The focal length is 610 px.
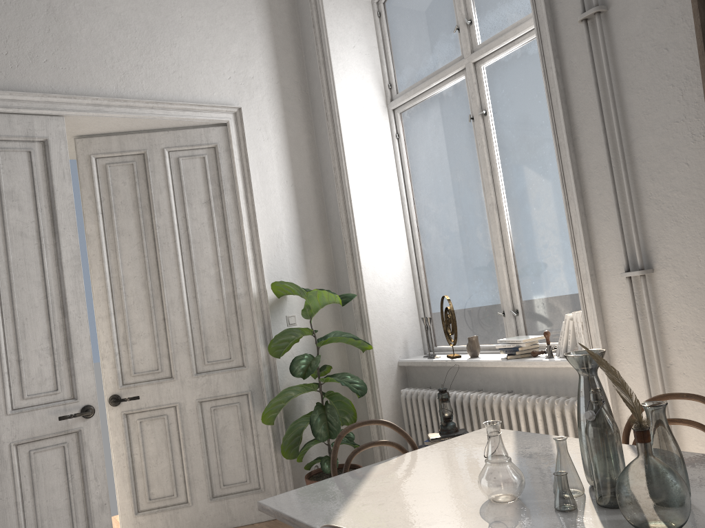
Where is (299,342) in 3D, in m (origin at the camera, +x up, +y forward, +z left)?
(-0.53, 4.47, 0.39)

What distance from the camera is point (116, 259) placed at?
13.8ft

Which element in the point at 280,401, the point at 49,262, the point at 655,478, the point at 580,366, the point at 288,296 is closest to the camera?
the point at 655,478

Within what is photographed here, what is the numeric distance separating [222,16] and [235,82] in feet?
1.65

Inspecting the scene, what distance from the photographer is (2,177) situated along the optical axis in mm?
3589

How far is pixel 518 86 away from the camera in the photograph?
3.73 metres

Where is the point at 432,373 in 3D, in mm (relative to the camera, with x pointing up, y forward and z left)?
(-733, 4281, -558)

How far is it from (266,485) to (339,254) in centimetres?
174

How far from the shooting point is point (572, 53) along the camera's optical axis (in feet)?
9.26

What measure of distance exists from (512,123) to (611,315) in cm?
152

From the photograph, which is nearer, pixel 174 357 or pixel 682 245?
pixel 682 245

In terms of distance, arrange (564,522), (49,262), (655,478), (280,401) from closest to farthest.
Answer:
(655,478) → (564,522) → (49,262) → (280,401)

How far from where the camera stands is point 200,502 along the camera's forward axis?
13.6 feet

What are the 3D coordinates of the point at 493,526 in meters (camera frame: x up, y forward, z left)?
(-0.66, 1.56, -0.36)

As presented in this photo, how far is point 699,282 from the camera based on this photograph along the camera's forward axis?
8.00 feet

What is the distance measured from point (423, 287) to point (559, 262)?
1.23m

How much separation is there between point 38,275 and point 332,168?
2134 millimetres

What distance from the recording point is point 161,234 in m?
4.25

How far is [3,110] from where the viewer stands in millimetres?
3606

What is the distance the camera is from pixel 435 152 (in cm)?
440

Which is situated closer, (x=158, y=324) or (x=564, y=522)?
(x=564, y=522)

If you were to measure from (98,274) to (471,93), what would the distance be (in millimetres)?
2782
